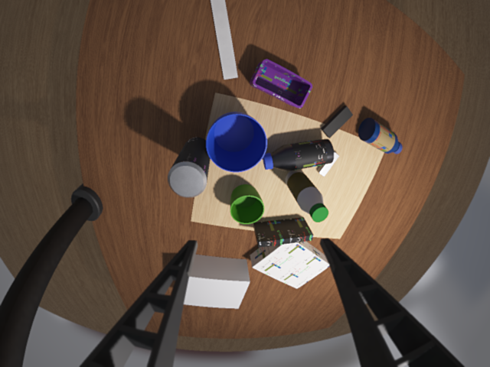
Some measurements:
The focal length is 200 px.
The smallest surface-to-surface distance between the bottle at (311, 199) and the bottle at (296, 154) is 1.4 centimetres.
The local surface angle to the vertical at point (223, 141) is 90°.
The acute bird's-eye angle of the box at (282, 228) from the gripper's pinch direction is 2°.
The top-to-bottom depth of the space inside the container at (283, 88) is 3.9 centimetres.
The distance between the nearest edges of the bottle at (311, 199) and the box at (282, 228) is 8.2 centimetres.
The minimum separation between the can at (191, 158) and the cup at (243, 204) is 7.9 centimetres.
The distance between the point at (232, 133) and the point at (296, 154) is 12.2 centimetres.
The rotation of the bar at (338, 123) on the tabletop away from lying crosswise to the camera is 46°.
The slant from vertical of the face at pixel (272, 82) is 90°.
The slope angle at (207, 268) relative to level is 90°.
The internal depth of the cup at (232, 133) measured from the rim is 7.4 centimetres.
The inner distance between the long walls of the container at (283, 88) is 4.2 centimetres.
